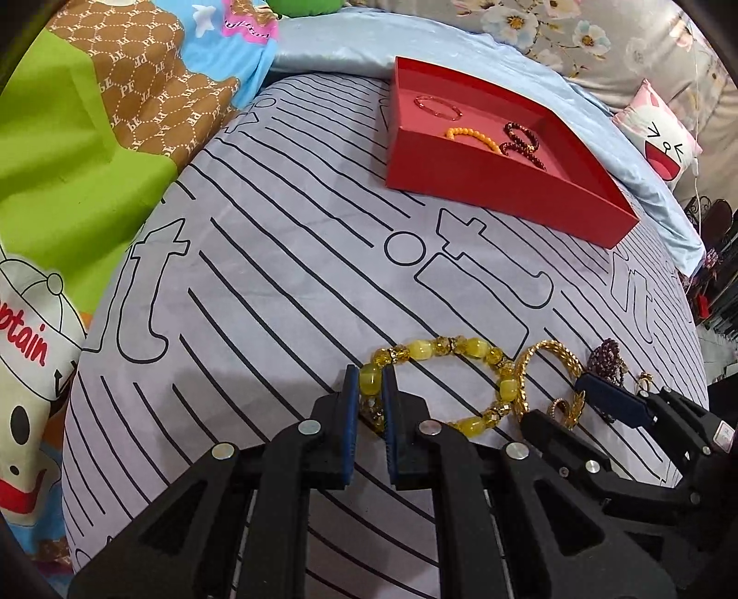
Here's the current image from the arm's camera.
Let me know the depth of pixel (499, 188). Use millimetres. ~176 mm
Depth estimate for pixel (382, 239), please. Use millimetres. ~167 mm
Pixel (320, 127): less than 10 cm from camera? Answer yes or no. No
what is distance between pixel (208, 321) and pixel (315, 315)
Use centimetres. ~5.6 cm
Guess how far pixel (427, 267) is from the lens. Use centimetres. ~16.2 cm
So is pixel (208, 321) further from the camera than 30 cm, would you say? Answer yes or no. No
